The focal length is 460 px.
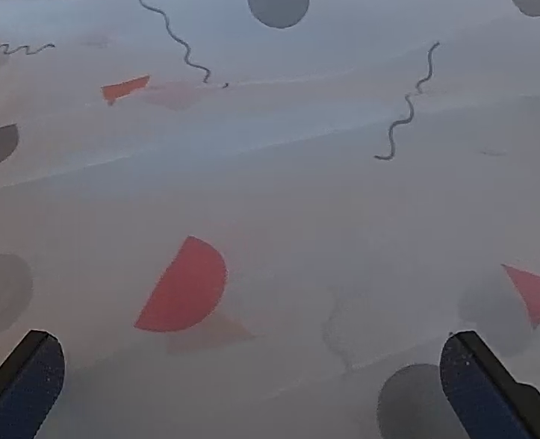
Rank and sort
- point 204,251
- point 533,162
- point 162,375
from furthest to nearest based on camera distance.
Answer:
1. point 533,162
2. point 204,251
3. point 162,375

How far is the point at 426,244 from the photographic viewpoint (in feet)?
0.504

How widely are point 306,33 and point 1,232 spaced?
16.5 centimetres

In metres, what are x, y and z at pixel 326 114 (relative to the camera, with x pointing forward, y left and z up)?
(0.192, -0.024, 0.045)

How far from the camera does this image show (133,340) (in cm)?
12.4

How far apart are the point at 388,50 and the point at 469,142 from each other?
6.3 cm

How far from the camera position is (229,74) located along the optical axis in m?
0.213

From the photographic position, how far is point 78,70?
21.3 centimetres

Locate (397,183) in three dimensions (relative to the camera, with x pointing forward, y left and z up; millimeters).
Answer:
(171, -49, 13)

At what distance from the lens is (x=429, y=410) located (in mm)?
115

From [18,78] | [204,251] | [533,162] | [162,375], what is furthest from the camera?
[18,78]

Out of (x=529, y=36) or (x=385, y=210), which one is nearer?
(x=385, y=210)

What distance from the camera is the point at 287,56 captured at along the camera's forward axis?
8.49 inches

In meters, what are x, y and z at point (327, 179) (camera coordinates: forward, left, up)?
(0.169, -0.021, 0.015)

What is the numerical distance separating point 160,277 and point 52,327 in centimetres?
3.7

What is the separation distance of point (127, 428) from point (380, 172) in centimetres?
12.7

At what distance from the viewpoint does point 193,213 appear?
0.513 feet

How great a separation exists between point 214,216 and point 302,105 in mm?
71

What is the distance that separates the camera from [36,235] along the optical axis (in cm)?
14.6

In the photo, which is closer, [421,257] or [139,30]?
[421,257]

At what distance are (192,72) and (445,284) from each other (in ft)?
0.495

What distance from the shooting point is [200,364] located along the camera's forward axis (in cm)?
12.1

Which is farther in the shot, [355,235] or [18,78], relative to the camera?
[18,78]
